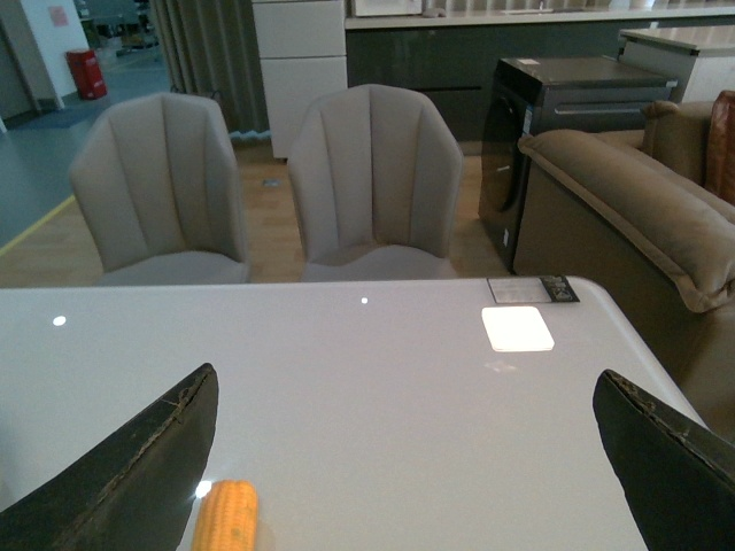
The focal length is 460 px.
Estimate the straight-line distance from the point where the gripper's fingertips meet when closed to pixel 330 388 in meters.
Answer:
0.499

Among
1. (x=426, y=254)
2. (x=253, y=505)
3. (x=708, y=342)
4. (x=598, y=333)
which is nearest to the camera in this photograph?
(x=253, y=505)

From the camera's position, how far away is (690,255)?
95.3 centimetres

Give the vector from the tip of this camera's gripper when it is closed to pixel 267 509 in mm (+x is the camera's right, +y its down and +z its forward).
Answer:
(-104, 195, 333)

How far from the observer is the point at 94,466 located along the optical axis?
0.225ft

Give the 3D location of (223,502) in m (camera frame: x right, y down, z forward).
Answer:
(-0.122, 0.187, 0.384)

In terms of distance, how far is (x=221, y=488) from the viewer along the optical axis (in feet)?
1.310

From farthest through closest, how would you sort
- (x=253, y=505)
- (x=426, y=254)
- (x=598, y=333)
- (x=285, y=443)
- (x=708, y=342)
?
(x=426, y=254) → (x=708, y=342) → (x=598, y=333) → (x=285, y=443) → (x=253, y=505)

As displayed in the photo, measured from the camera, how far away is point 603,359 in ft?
2.039

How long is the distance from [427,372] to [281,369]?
195 mm

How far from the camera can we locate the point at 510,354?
631mm

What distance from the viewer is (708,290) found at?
3.042 ft

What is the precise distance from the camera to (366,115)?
1149 mm

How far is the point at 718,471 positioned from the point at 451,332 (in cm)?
60.9

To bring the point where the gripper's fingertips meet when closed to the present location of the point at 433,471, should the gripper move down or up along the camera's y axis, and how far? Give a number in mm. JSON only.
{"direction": "down", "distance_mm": 177}

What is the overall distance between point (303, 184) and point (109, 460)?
44.41 inches

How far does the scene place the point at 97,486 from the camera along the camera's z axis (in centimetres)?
6.5

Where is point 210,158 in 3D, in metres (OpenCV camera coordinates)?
(-0.413, -0.321, 1.197)

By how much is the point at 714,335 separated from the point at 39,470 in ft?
3.878

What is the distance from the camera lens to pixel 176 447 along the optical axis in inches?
3.17

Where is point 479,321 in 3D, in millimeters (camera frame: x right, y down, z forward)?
(169, 62, 692)

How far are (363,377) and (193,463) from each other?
0.521m

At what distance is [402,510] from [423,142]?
2.987 ft

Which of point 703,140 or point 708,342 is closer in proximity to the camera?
point 708,342

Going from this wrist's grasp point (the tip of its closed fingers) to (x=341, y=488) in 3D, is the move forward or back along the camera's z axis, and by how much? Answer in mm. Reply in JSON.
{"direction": "forward", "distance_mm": 357}

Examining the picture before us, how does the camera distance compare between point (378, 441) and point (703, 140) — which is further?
point (703, 140)
